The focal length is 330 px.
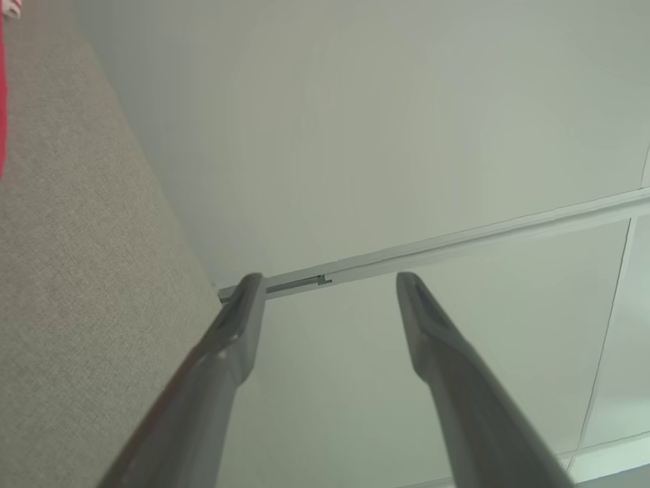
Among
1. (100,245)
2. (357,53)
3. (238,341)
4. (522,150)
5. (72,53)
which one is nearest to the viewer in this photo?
(238,341)

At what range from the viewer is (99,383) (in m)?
0.212

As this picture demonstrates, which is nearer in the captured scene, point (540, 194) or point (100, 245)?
point (100, 245)

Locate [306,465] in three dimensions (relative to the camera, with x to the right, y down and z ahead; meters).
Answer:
(-0.064, 0.768, 1.103)

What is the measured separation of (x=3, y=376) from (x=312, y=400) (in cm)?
92.9

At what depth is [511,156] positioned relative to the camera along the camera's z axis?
27.00 inches

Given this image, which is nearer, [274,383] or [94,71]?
[94,71]

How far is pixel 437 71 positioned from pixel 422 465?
1.294 m

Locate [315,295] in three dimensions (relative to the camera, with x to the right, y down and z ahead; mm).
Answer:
(-23, 131, 827)

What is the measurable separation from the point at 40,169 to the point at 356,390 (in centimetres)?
95.0

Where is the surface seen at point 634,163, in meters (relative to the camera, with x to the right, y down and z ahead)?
(0.694, -0.182, 0.699)

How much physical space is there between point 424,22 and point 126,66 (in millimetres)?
510

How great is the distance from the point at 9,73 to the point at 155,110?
428 mm

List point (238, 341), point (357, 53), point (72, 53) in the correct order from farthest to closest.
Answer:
1. point (357, 53)
2. point (72, 53)
3. point (238, 341)

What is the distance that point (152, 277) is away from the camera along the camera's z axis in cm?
30.6

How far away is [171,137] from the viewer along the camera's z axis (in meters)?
0.626

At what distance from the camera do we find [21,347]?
17.0 centimetres

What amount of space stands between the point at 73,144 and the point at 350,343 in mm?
782

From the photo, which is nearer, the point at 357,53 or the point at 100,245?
the point at 100,245

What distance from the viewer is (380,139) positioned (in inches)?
25.97

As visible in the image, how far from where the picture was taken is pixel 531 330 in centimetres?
89.9

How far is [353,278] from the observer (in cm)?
81.3

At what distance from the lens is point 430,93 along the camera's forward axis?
625 mm
